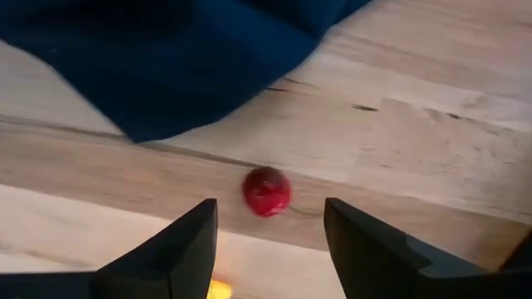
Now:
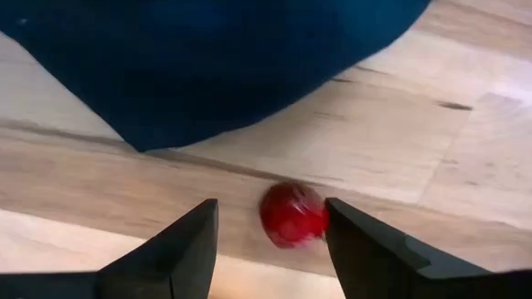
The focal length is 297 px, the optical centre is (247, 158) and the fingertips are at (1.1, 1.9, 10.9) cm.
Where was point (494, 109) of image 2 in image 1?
[393, 110]
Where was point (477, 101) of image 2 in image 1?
[379, 104]
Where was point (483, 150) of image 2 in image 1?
[390, 141]
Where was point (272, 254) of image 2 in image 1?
[251, 227]
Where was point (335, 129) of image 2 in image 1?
[278, 125]
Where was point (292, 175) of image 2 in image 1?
[250, 161]
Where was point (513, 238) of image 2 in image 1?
[424, 209]
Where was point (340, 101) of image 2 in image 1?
[278, 104]
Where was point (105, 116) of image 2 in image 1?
[112, 116]
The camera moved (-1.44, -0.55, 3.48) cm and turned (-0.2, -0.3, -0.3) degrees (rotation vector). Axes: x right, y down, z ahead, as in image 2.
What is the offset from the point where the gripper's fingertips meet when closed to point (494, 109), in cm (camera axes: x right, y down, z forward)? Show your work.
In image 1: (393, 110)
Lens distortion: small
With the camera's turn undone = (393, 110) rotated by (0.2, 0.3, 0.3) degrees = (395, 110)
Parallax in x = 395 - 494 = -99 px
Pixels from centre = 395 - 247 = 148 px
Depth = (focal length × move right - pixels from centre × move ahead) / parallax = (297 × (-1.44) - 148 × 3.48) / (-99) = (-427.68 - 515.04) / (-99) = -942.72 / (-99) = 9.5 cm
Right of the camera ≈ 8.1 cm
Down from the camera ≈ -1.6 cm
Offset = (right, down, depth) - fingertips = (8.1, -1.6, 9.5) - (1.1, 1.9, 10.9) = (7.0, -3.5, -1.4) cm
Would closing now pinch that exact spot? no
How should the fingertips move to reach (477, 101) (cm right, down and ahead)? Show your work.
In image 1: (379, 104)
Lens distortion: small
With the camera's turn undone = (379, 104) rotated by (0.2, 0.3, 0.3) degrees = (381, 103)
Parallax in x = 381 - 477 = -96 px
Pixels from centre = 381 - 247 = 134 px
Depth = (focal length × move right - pixels from centre × move ahead) / parallax = (297 × (-1.44) - 134 × 3.48) / (-96) = (-427.68 - 466.32) / (-96) = -894 / (-96) = 9.3 cm
Right of the camera = (x - centre x) × depth / focal length = (477 - 247) × 9.3 / 297 = 7.2 cm
Down from the camera = (y - centre y) × depth / focal length = (101 - 158) × 9.3 / 297 = -1.8 cm
Offset = (right, down, depth) - fingertips = (7.2, -1.8, 9.3) - (1.1, 1.9, 10.9) = (6.1, -3.7, -1.6) cm
Would closing now pinch that exact spot? no
